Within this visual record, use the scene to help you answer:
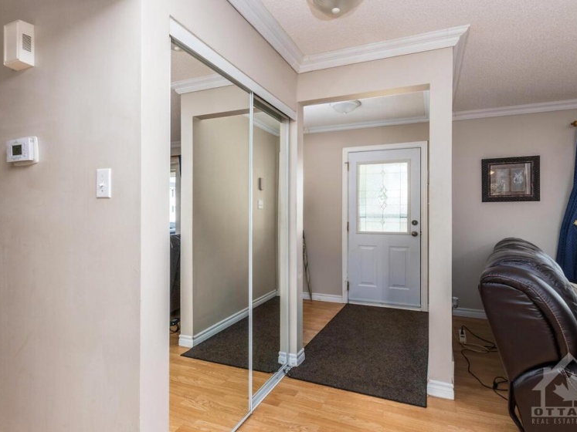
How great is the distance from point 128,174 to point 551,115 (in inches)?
166

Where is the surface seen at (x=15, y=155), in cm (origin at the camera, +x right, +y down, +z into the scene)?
(-123, -27, 149)

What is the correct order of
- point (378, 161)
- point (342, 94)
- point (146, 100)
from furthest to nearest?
point (378, 161) → point (342, 94) → point (146, 100)

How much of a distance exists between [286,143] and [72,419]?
6.89 ft

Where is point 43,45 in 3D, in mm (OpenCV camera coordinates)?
(-1070, -746, 1437)

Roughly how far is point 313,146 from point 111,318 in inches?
145

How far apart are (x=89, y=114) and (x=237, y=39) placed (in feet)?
3.04

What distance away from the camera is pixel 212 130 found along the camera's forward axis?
71.4 inches

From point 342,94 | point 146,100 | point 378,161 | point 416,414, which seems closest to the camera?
point 146,100

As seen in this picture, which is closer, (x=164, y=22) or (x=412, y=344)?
(x=164, y=22)

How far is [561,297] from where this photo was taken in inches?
55.6

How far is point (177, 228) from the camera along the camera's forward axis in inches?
59.8

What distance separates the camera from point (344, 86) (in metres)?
2.49

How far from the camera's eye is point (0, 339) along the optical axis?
1562 millimetres

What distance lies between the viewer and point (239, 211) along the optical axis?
2038 mm

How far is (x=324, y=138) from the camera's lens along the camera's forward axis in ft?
14.7

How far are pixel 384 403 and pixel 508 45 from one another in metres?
2.65

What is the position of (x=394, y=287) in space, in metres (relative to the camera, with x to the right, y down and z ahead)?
(1.38, 0.93, 4.14)

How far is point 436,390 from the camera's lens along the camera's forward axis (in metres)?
2.17

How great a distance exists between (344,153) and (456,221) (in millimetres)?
1646

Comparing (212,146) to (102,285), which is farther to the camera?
(212,146)

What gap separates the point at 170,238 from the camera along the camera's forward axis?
142cm
